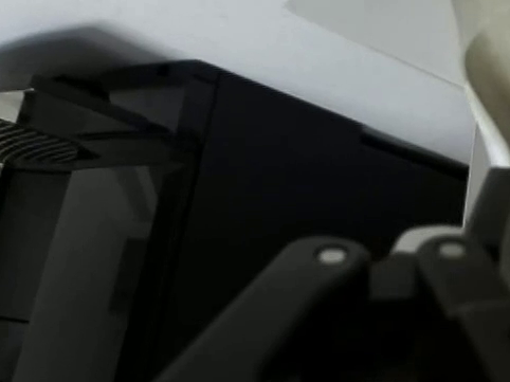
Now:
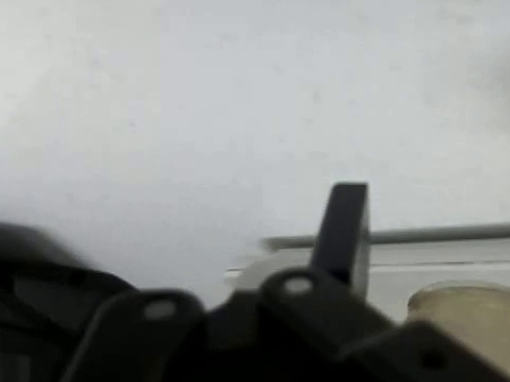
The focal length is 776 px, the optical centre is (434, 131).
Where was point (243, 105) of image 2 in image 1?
out of view
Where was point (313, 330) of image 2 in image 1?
on the gripper
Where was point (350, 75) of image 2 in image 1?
out of view
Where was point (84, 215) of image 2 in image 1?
out of view
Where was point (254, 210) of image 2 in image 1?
out of view
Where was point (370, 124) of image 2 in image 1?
out of view
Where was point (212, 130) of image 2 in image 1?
out of view
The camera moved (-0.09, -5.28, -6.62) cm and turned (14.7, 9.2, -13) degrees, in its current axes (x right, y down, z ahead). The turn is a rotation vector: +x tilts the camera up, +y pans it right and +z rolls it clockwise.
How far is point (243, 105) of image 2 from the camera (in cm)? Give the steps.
Match in image 1: out of view, so can't triangulate
Depth by eye: about 25.3 cm
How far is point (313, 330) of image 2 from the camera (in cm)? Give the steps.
Match in image 1: it moves with the camera, so can't triangulate
Depth by eye: about 10.4 cm
